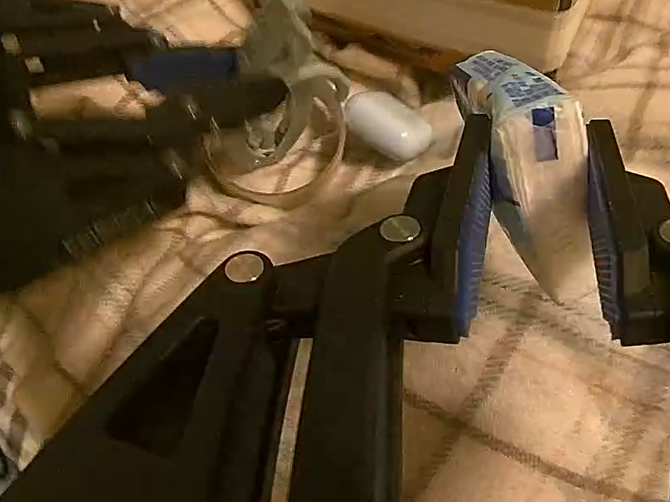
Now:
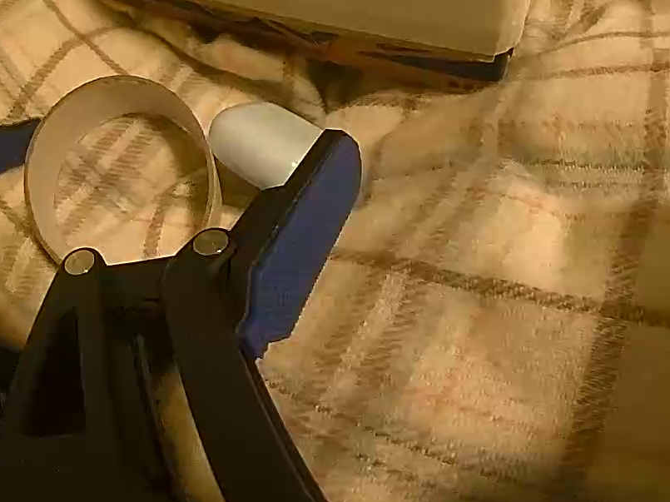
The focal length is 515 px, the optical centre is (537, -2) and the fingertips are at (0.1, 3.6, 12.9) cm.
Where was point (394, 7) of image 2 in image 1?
[476, 35]
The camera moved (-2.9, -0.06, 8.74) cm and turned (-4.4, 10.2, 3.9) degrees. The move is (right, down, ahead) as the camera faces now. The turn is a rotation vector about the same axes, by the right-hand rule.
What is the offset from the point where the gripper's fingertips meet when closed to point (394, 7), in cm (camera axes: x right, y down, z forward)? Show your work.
Same point in image 1: (476, 35)
Lens distortion: too large to triangulate
Depth by eye ≈ 17.8 cm
Right of the camera ≈ -5.1 cm
Down from the camera ≈ 0.4 cm
From the fingertips = (right, down, depth) - fingertips = (-5.1, 0.4, 17.8) - (0.1, 3.6, 12.9) = (-5.2, -3.2, 4.9) cm
Between the fingers? no
